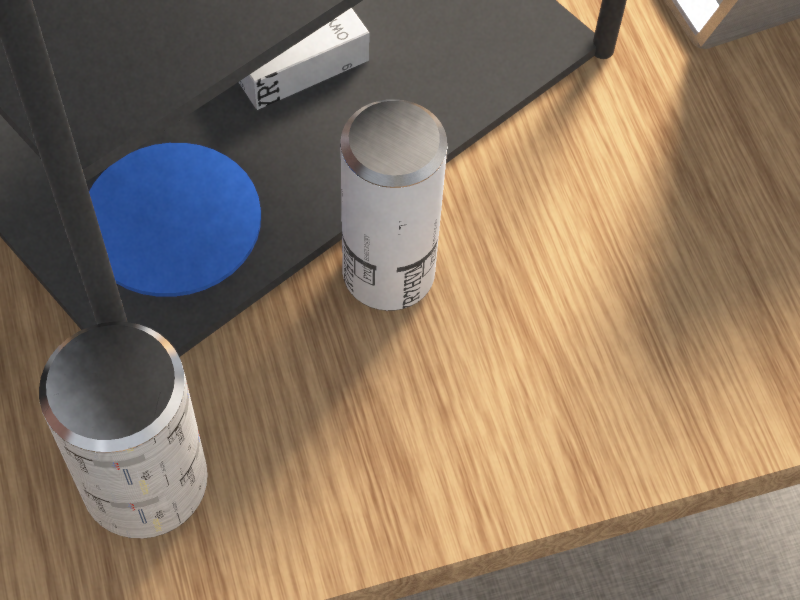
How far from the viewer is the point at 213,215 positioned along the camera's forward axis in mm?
816

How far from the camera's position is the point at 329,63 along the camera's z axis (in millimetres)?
859

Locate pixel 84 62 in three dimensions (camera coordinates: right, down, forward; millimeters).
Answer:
(-140, -105, 626)

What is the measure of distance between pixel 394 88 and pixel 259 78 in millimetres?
87

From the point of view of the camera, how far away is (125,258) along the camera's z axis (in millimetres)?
801

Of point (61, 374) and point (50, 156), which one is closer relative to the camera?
point (50, 156)

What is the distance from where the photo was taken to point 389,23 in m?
0.894

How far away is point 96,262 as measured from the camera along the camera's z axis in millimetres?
643

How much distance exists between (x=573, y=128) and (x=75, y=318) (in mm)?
320

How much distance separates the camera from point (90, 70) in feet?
2.048

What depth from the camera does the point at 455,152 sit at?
0.852 metres

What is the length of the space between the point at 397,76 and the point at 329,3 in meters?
0.230

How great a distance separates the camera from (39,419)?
0.765 metres

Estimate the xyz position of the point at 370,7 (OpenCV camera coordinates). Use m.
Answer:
(-0.019, -0.186, 0.900)

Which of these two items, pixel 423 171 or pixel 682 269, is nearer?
pixel 423 171

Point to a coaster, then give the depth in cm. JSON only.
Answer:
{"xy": [175, 218], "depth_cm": 81.5}

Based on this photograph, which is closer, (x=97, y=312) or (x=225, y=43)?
(x=225, y=43)

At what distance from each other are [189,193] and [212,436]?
150 mm
